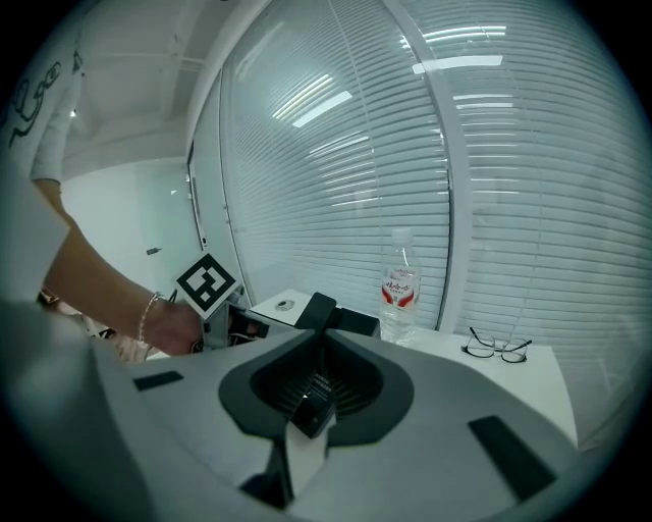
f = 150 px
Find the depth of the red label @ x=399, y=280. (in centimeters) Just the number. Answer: 21.1
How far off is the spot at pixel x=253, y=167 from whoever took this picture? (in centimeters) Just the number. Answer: 57.9
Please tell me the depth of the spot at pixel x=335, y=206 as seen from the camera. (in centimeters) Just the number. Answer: 40.2
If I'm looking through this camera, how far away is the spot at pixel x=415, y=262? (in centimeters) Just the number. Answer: 21.3
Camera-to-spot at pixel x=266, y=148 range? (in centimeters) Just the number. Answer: 49.8
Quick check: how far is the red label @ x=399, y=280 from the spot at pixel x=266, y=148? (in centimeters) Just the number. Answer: 64.0
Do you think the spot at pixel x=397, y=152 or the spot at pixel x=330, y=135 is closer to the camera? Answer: spot at pixel x=397, y=152
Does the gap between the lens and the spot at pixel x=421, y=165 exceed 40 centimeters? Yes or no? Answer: no
